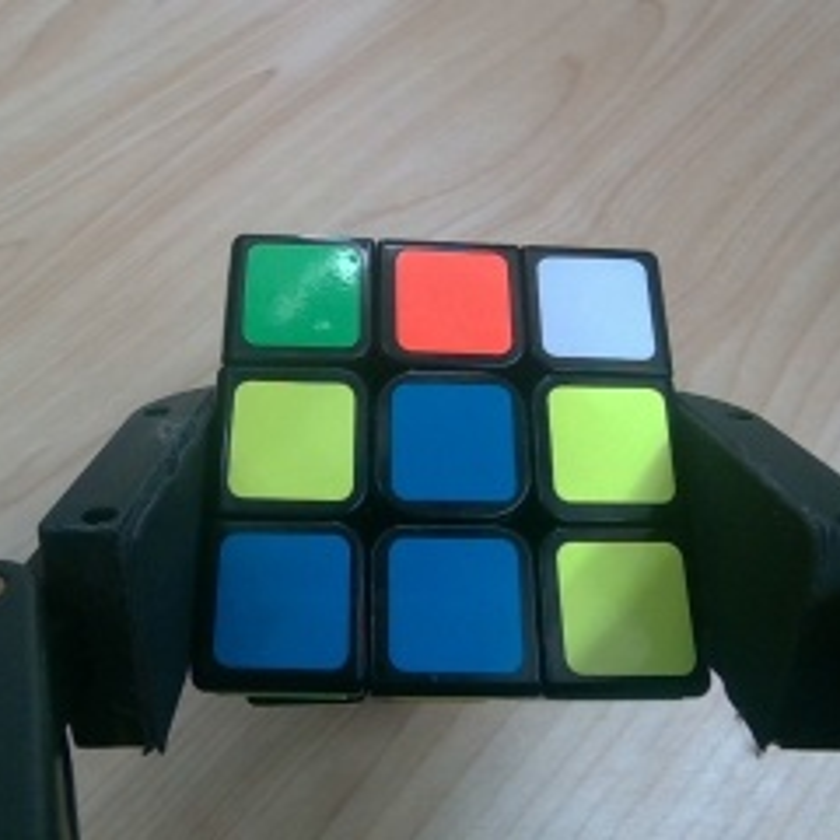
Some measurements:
[request] Could you tell me the width of the puzzle cube seen at <449, 474>?
[reply] The width of the puzzle cube seen at <449, 474> is 5.1 centimeters.
